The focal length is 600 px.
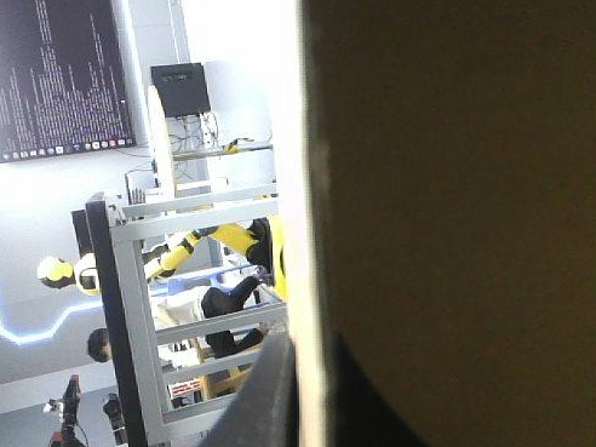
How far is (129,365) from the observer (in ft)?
5.138

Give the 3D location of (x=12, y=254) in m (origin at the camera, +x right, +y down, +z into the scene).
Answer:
(-2.589, 0.286, 5.486)

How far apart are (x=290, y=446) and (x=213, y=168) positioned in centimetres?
543.5

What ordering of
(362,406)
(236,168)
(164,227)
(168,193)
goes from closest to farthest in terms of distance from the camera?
(362,406) → (164,227) → (168,193) → (236,168)

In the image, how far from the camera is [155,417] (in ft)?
5.260

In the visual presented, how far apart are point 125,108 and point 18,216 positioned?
4.482ft

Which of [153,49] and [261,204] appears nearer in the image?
[261,204]

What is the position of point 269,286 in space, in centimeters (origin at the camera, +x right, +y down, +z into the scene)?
(-17.1, 38.0, 360.3)

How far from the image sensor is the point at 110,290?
1551 mm

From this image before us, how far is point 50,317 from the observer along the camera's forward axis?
568.7cm

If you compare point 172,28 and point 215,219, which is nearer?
point 215,219

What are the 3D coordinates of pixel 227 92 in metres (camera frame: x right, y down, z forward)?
(-0.570, -1.055, 4.813)

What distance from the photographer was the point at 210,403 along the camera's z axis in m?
1.686

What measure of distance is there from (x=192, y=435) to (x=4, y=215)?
4.473m

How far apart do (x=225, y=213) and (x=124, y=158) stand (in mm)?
4311

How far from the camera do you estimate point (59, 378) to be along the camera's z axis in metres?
5.722

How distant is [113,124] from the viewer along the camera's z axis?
553.9cm

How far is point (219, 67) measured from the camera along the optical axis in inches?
193.81

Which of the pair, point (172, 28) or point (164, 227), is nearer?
point (164, 227)

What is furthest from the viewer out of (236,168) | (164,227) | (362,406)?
(236,168)

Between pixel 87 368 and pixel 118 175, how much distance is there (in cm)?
181.5

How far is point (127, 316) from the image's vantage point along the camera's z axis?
1.571 metres

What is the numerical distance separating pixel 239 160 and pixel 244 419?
468.1 centimetres
